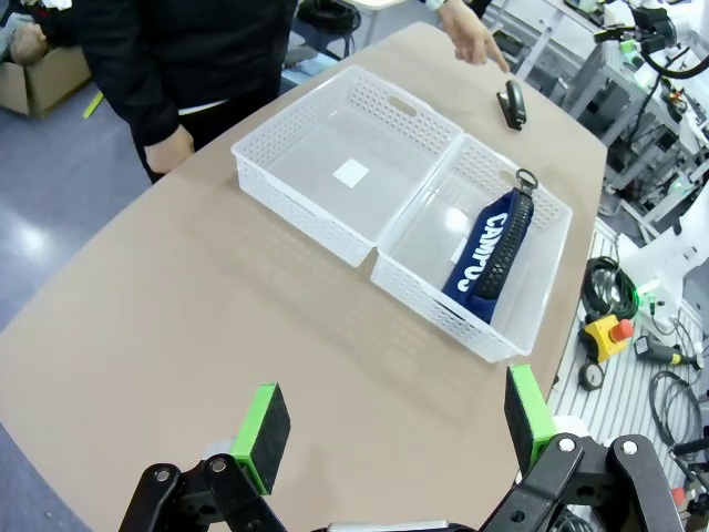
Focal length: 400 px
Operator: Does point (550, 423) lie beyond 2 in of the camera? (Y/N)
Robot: Y
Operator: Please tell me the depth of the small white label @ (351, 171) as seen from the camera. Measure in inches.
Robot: 23.0 in
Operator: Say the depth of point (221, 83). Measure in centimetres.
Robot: 59.9 cm
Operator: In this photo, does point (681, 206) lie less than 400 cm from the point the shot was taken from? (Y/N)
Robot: Y
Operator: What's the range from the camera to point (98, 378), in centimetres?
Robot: 36.1 cm
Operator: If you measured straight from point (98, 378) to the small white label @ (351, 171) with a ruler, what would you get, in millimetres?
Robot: 440 mm
